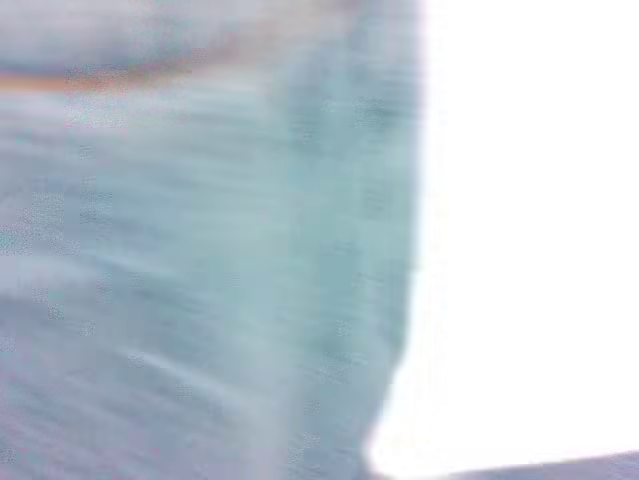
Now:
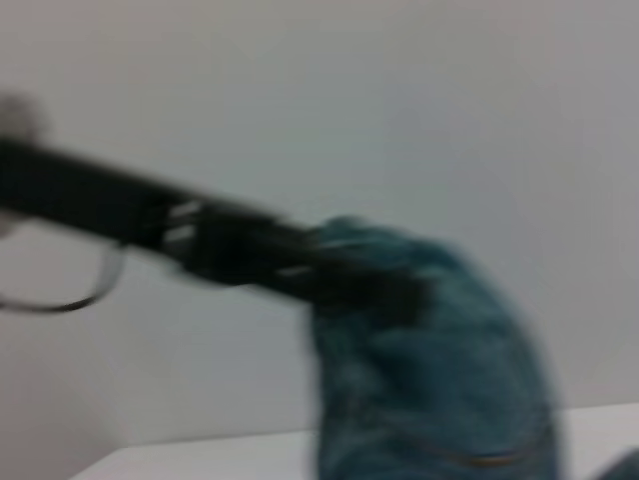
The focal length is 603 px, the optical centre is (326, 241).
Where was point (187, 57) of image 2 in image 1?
out of view
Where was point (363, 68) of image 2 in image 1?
out of view
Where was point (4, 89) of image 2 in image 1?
out of view
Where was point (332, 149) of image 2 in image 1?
out of view
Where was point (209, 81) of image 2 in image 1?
out of view
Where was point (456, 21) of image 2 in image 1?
out of view
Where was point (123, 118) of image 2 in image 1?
out of view
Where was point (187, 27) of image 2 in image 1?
out of view
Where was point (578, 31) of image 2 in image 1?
out of view
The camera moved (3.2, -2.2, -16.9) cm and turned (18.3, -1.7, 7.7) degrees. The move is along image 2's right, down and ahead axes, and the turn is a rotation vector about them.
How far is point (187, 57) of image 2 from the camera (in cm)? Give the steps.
Match in image 1: out of view, so can't triangulate
Depth by eye: about 53.2 cm
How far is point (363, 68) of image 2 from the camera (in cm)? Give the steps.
Match in image 1: out of view, so can't triangulate
Depth by eye: about 45.1 cm
